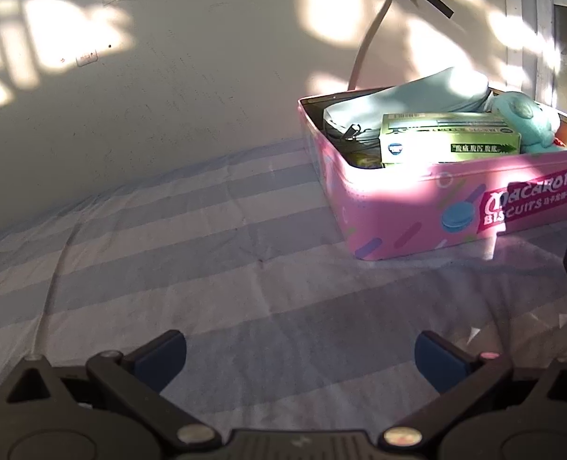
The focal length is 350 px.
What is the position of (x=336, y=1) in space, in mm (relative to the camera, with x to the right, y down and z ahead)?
(77, -358, 460)

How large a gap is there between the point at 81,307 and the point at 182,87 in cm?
35.4

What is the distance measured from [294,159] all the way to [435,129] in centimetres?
22.1

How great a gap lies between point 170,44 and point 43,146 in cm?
26.0

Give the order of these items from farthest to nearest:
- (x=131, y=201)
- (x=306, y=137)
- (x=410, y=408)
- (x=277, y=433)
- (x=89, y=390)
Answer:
(x=131, y=201) → (x=306, y=137) → (x=410, y=408) → (x=89, y=390) → (x=277, y=433)

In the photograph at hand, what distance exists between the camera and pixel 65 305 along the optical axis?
0.899 ft

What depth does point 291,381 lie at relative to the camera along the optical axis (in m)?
0.182

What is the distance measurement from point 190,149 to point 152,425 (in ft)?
1.699

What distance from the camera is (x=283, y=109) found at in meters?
0.537

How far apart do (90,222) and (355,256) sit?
347 mm

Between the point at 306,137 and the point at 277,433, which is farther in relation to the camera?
the point at 306,137

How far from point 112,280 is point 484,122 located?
0.369 meters

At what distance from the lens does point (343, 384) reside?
0.575ft

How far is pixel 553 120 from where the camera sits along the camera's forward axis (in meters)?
0.287

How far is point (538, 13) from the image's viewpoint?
456mm

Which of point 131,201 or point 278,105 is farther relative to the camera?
point 278,105

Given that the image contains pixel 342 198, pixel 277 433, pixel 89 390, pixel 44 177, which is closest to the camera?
pixel 277 433

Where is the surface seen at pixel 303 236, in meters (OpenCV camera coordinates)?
(0.016, 0.006, 0.299)

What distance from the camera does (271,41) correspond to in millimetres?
477

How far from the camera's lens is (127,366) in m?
0.093

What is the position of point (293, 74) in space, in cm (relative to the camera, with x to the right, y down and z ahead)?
(1.4, -24.2, 51.1)

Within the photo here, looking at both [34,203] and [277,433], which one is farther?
[34,203]

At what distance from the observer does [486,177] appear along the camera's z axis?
222mm
